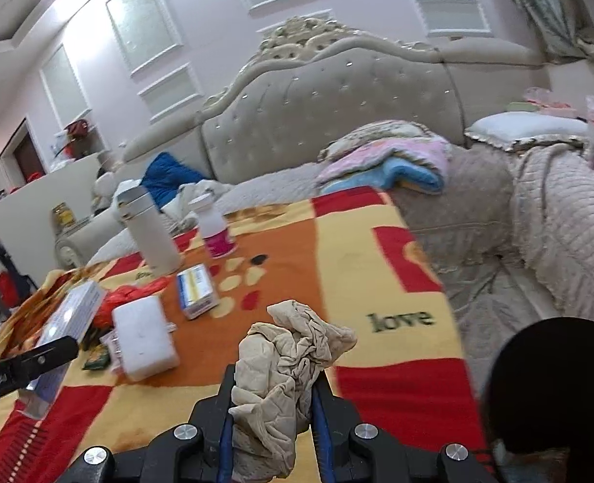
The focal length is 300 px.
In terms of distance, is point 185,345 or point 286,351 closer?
point 286,351

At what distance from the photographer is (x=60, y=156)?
180.7 centimetres

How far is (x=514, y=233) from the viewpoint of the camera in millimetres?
923

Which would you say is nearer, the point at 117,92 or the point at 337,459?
the point at 337,459

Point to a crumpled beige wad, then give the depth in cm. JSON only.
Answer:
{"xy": [291, 382], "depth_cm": 8.8}

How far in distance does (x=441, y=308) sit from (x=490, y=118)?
150.5 centimetres

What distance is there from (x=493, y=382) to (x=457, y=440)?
6.9 centimetres

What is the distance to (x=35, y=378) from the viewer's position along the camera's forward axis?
12.2 cm

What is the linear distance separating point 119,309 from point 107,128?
239.0 centimetres

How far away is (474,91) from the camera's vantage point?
4.391ft

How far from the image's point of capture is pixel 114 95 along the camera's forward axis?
185.9 centimetres

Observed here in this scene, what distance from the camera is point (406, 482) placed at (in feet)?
0.160

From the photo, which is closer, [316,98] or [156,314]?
[156,314]

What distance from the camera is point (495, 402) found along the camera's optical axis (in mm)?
164

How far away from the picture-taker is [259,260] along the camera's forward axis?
43.3cm

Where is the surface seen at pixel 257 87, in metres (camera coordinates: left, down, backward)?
(0.199, -0.890, -1.556)

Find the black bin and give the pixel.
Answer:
[568, 416]

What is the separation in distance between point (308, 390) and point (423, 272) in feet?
0.824

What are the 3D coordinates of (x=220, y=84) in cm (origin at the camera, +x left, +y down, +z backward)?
(46.9, -107.0, -177.0)
